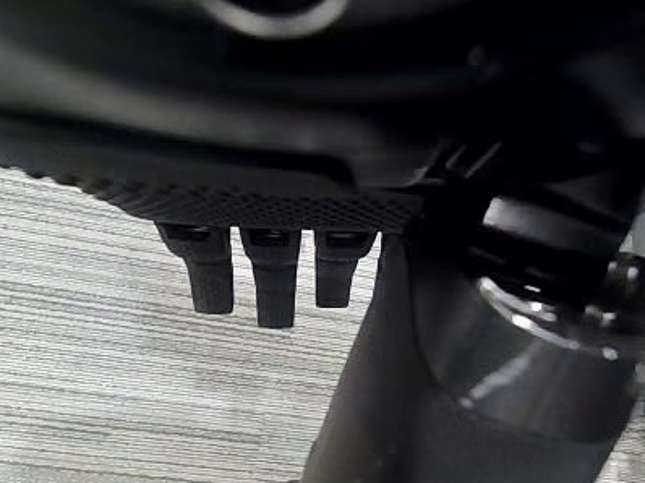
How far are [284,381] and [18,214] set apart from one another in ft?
1.169

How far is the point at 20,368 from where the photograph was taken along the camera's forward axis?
1.676 feet

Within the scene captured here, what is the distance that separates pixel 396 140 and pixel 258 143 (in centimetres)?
1.9

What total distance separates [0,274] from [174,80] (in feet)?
1.935

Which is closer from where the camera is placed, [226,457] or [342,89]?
[342,89]

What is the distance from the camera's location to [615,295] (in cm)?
8.1

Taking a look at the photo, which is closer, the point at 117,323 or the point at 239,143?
the point at 239,143

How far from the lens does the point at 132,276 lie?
56.7 centimetres

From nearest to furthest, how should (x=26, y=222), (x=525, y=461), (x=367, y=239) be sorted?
(x=525, y=461) → (x=367, y=239) → (x=26, y=222)

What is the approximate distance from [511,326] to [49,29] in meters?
0.076

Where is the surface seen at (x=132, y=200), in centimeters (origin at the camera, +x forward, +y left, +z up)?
(8.5, 3.2, 0.7)

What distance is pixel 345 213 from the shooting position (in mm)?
87

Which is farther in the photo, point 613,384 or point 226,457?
point 226,457

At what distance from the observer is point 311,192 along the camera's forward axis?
0.079m

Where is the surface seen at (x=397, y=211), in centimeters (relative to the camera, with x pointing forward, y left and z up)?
(8.7, -1.3, 0.5)

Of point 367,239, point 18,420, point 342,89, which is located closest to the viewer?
point 342,89

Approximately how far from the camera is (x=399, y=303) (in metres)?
0.097

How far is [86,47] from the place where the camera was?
0.198ft

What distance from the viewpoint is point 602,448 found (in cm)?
8.2

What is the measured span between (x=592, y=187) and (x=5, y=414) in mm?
587

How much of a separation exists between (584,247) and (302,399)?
0.499 meters

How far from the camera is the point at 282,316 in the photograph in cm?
19.5

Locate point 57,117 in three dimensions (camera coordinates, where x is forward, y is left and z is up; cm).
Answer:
(6.7, 3.4, 1.5)
